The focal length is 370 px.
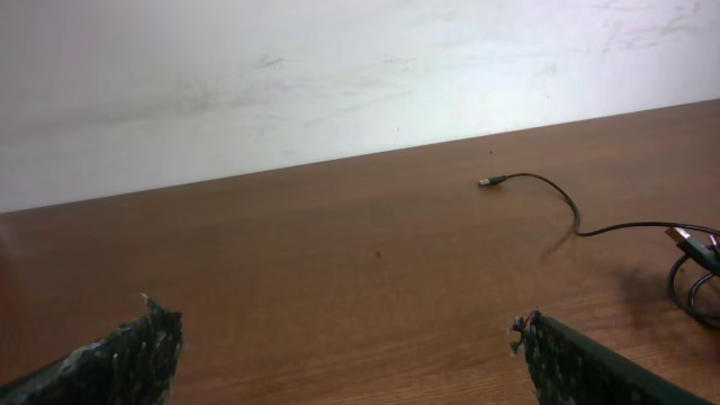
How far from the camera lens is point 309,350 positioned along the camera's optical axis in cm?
29.9

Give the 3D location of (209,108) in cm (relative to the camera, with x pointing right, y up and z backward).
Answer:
(-23.8, 14.9, -57.3)

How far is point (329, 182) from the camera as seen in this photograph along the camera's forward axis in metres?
0.561

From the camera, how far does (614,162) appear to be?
0.508 metres

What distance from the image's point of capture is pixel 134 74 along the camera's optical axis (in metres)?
0.537

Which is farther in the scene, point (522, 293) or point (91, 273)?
point (91, 273)

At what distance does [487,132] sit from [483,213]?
0.848ft

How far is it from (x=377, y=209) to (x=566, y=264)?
8.83 inches

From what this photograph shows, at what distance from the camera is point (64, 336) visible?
0.345 m

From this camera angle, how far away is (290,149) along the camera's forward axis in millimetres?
620

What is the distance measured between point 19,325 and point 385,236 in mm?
388

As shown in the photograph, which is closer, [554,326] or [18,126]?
[554,326]

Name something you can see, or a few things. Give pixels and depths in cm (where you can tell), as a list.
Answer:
- cables (692, 253)
- plug (489, 181): 49.7 cm

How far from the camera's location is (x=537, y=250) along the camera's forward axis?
371 millimetres

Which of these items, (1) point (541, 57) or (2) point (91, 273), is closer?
(2) point (91, 273)

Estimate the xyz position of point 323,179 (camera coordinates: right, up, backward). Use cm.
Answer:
(-5.9, 3.7, -57.5)

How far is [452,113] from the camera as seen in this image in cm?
62.1
